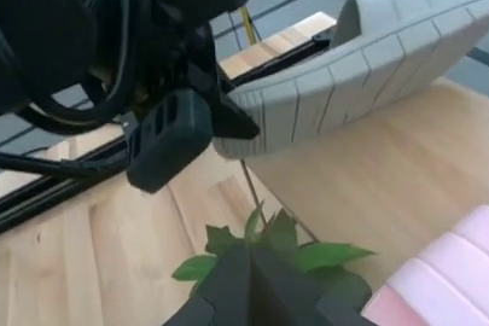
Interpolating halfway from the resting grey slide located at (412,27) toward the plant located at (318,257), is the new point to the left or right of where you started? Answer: Left
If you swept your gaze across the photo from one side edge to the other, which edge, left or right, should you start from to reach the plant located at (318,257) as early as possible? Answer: Right
